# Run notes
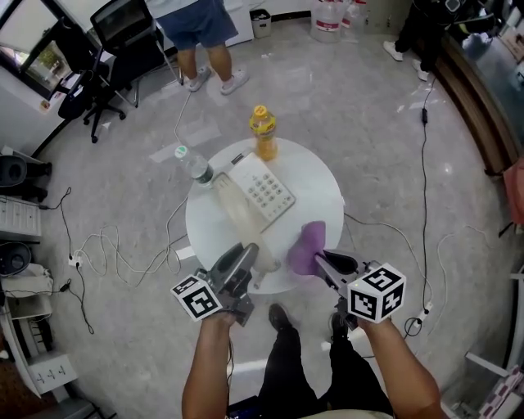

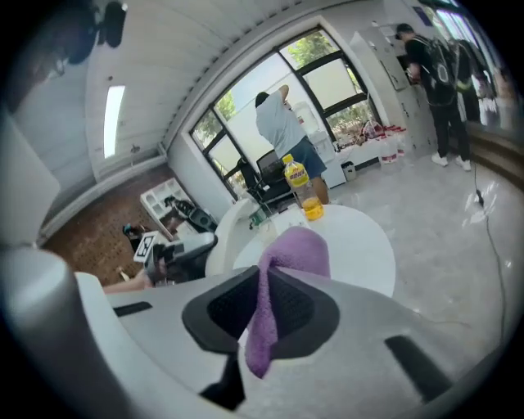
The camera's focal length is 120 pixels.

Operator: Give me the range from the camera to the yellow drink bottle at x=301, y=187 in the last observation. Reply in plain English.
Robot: I'd say 1.2 feet.
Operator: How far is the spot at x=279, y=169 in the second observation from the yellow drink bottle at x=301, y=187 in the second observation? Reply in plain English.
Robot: About 5.5 feet apart.
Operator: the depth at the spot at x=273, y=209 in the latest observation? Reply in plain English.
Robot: Estimated at 7.8 feet.
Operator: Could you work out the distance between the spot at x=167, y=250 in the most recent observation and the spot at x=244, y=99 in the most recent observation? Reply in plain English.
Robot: Roughly 9.4 feet in a straight line.
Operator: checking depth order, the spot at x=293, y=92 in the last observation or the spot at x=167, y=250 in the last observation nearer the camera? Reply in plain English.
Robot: The spot at x=167, y=250 in the last observation, by the look of it.
